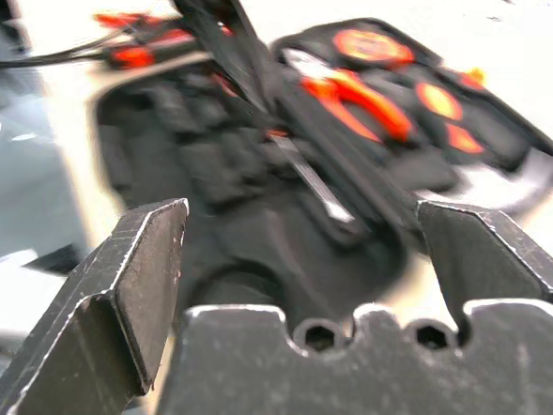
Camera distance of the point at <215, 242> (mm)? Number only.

223

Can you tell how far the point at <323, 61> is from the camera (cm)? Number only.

32.7

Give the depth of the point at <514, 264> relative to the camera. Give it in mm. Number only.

63

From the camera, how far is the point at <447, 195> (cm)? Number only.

24.1

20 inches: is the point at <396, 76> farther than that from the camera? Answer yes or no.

no

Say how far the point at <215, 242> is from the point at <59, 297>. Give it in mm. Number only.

164

